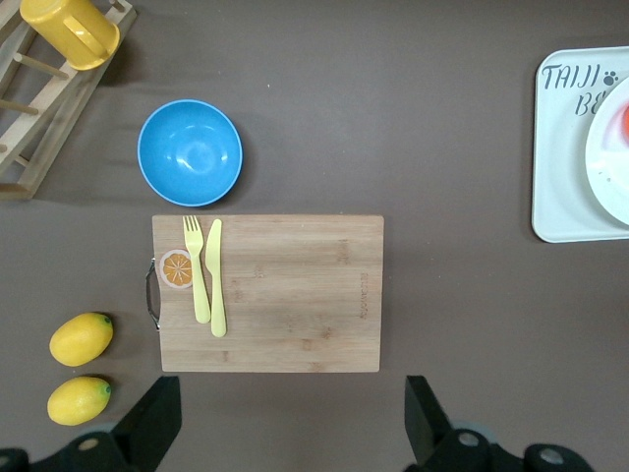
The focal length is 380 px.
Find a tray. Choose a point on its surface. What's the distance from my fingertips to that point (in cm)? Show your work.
Where the fingertips would meet: pixel (293, 384), depth ≈ 16.4 cm
Tray: pixel (560, 147), depth ≈ 53.7 cm
Forward = object depth - fingertip depth = 53.7 - 16.4 = 37.3 cm
Right of the fingertips ≈ 35.6 cm
Down from the fingertips ≈ -19.5 cm
Straight-line distance = √(forward² + right² + down²) = √(37.3² + 35.6² + (-19.5)²) = 55.1 cm
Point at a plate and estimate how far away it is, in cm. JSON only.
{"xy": [611, 162], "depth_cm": 54.0}
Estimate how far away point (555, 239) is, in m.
0.555
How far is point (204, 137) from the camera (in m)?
0.514
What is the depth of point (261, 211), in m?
0.548
